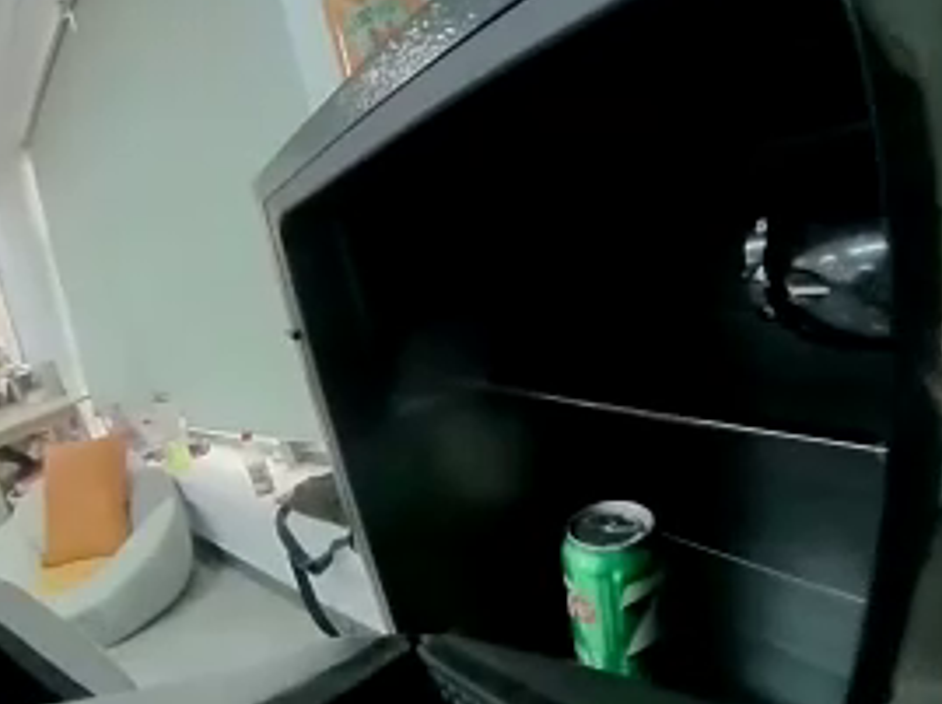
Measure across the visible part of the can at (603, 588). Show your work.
Real size ≈ 5.4 cm
Edge pixels: (565, 588), (653, 588)
Apparent size = 653 − 565 = 88 px
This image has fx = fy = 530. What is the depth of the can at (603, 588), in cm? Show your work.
Distance from the camera = focal length × real size ÷ apparent size = 530 × 5.4 ÷ 88 = 32.5 cm
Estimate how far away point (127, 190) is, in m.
1.775
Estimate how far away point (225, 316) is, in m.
1.523
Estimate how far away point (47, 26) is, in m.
1.959
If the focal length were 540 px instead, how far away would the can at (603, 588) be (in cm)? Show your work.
Distance from the camera = focal length × real size ÷ apparent size = 540 × 5.4 ÷ 88 = 33.1 cm
